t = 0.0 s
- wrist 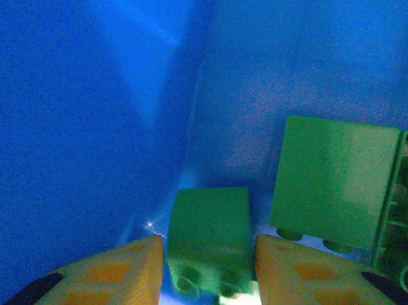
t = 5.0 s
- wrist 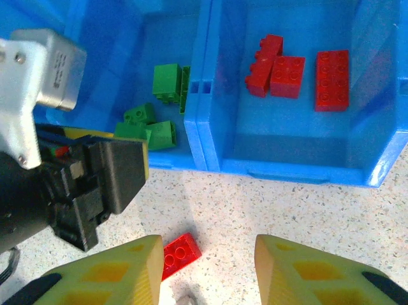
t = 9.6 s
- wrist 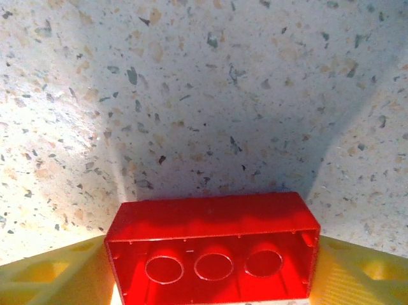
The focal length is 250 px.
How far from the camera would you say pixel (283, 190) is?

9.5 cm or so.

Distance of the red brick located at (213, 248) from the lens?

I'd say 7.9 cm.

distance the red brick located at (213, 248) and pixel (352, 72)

Roughly 7.1 cm.

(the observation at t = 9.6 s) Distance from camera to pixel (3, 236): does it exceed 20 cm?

No.

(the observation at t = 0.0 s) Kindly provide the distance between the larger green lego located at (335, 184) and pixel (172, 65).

Roughly 7.2 cm.

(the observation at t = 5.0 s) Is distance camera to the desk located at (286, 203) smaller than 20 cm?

No.

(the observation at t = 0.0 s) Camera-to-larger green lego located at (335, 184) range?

Approximately 7.6 cm.

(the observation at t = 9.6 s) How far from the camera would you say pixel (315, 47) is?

Close to 7.5 cm.

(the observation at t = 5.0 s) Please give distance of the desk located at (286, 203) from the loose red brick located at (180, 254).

I'd say 13.4 cm.

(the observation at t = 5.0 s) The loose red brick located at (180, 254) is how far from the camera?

Somewhere near 28.4 cm.

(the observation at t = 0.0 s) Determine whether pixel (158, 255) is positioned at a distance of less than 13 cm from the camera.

Yes.

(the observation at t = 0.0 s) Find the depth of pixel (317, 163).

7.8 cm or so.

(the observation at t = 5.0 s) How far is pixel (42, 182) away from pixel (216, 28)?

It's about 17.8 cm.

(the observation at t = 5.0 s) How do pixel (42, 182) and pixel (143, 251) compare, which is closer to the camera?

I'd say pixel (143, 251).

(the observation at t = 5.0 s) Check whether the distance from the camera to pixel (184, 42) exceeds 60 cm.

No.

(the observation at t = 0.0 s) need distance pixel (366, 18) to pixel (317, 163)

It comes to 6.5 cm.

